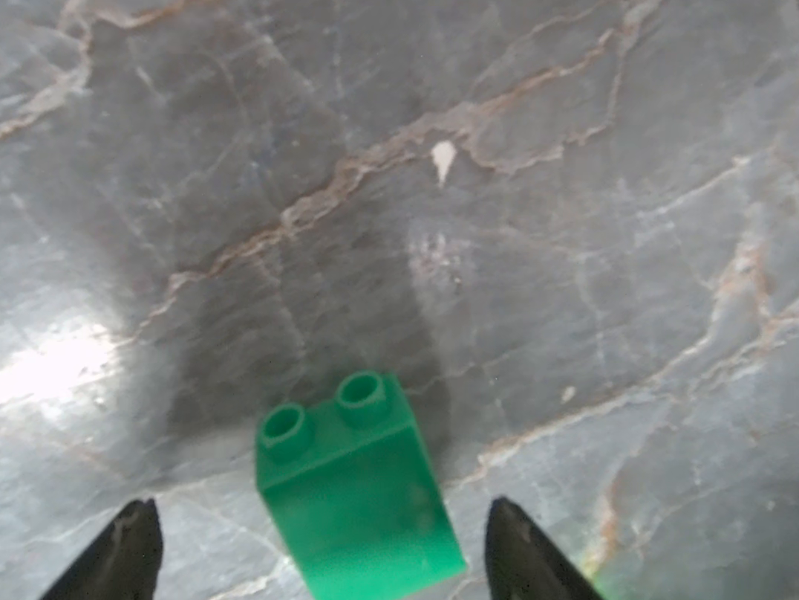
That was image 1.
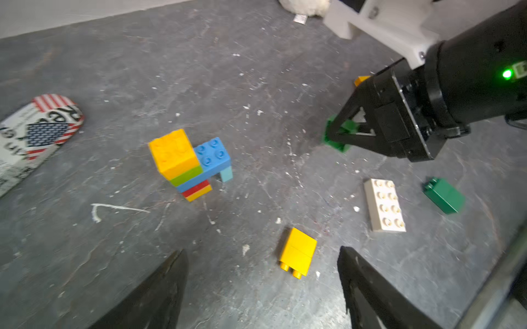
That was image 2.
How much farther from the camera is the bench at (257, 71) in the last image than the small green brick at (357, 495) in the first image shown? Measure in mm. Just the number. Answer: 263
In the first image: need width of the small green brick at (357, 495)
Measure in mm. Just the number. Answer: 31
